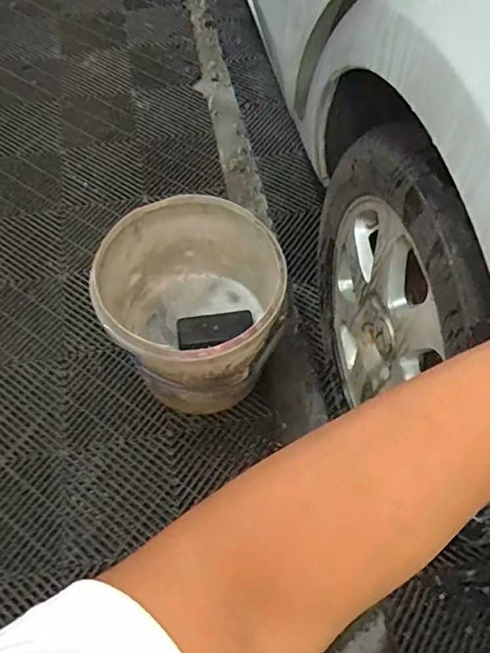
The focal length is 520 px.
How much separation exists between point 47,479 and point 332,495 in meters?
0.824

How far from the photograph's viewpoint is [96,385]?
1.005 metres

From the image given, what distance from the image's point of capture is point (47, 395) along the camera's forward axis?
1009 millimetres

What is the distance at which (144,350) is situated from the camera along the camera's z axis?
714mm

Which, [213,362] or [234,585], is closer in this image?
[234,585]

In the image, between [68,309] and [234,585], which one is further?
[68,309]

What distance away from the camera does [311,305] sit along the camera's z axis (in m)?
1.121

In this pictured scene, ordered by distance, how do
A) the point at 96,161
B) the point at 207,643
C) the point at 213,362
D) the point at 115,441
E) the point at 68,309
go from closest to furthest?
the point at 207,643 → the point at 213,362 → the point at 115,441 → the point at 68,309 → the point at 96,161

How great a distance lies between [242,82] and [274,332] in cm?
91.5

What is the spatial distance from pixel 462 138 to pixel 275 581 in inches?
13.79

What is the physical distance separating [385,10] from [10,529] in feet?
3.070

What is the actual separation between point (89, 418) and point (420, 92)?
79.2 centimetres

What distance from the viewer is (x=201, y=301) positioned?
982mm

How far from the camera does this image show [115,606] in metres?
0.216

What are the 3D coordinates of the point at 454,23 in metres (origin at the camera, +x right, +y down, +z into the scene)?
(0.159, -0.230, 0.392)

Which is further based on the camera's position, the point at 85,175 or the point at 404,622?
the point at 85,175

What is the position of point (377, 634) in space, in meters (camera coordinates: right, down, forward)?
(0.212, 0.494, 0.828)

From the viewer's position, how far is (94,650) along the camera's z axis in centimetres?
20.3

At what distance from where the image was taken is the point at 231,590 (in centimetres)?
22.5

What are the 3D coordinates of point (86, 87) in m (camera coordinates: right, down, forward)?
(-0.436, -0.658, 1.418)

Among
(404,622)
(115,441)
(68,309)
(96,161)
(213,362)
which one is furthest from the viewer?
(96,161)

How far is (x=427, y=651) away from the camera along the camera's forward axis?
0.805 m

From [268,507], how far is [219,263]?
0.761 meters
